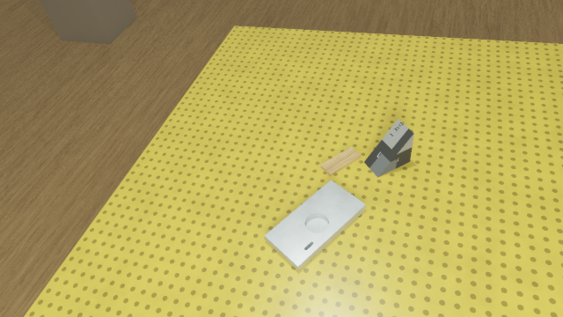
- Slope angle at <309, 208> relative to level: 0°
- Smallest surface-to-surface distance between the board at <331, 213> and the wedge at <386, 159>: 2.9 inches
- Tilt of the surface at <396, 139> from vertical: 44°
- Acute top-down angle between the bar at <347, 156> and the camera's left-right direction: 33°
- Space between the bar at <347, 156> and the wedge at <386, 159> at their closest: 0.5 inches
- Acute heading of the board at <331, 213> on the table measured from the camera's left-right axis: 42°
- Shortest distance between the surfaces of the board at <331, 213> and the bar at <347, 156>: 0.9 inches
